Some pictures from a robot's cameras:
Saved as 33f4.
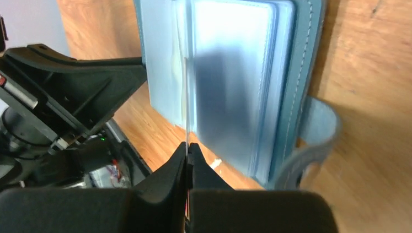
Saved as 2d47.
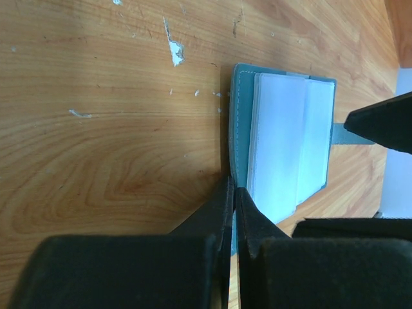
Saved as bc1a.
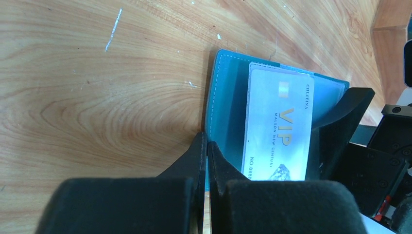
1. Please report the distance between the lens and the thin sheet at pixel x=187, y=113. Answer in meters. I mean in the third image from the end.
Its depth is about 0.178 meters.
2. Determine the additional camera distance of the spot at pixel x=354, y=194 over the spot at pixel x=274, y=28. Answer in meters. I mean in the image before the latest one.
I'd say 0.220 meters.
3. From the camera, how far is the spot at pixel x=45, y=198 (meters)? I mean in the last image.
0.096 meters.
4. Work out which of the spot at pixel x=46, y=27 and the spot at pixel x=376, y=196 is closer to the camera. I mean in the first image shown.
I'd say the spot at pixel x=376, y=196.
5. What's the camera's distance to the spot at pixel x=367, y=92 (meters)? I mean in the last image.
Maybe 0.181 meters.
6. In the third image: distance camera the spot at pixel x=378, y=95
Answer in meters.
0.502 meters, roughly.
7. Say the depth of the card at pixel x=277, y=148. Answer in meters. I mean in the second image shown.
0.169 meters.
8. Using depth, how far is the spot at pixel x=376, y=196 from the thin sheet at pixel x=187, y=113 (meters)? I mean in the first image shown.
It comes to 0.121 meters.
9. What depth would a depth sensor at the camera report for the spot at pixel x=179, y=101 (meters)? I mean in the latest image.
Its depth is about 0.136 meters.
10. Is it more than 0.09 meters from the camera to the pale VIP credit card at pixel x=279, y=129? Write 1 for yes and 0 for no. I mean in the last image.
1
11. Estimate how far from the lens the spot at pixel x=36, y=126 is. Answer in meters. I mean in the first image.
Approximately 0.206 meters.
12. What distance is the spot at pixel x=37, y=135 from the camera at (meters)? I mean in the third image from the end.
About 0.226 meters from the camera.
